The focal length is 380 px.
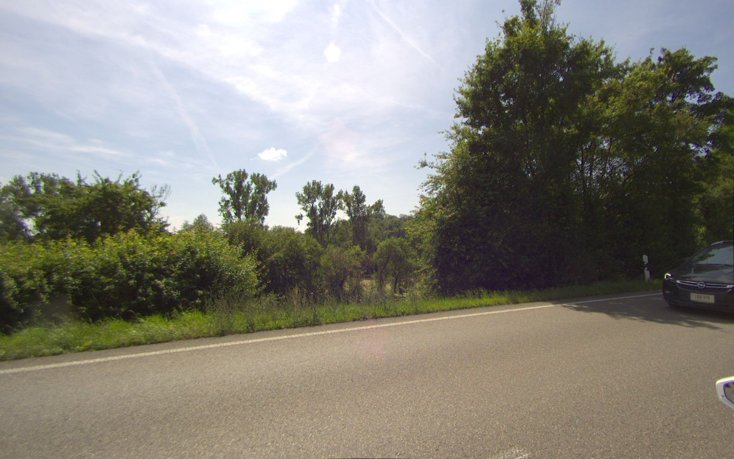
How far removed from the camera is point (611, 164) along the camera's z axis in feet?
54.9

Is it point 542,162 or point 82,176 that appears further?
point 82,176

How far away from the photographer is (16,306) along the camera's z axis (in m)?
6.06

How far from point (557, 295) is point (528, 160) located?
510 centimetres

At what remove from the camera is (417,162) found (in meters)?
12.3

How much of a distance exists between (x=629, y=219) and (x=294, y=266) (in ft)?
76.7

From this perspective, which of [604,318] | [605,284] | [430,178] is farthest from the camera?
[430,178]

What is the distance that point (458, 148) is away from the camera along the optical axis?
12.0m

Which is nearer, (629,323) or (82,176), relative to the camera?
(629,323)

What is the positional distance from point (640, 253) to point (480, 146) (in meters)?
8.28

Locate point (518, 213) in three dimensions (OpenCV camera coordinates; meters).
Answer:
(4.91, -0.61, 12.48)

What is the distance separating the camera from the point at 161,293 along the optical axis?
22.7 ft

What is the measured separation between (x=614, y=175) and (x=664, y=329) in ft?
40.6

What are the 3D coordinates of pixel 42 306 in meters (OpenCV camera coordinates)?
(-5.39, 1.18, 6.19)

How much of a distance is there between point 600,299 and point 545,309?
226 centimetres

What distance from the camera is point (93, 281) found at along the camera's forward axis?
6569 mm

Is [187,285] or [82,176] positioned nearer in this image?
[187,285]

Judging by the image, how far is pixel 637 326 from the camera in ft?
20.4

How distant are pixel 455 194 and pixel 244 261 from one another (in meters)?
6.73

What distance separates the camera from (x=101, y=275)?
6654 mm

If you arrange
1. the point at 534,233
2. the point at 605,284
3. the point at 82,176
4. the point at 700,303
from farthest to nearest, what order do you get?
1. the point at 82,176
2. the point at 534,233
3. the point at 605,284
4. the point at 700,303

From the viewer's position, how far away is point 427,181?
1300cm

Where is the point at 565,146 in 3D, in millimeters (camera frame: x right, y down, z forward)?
(7227, -3049, 13915)
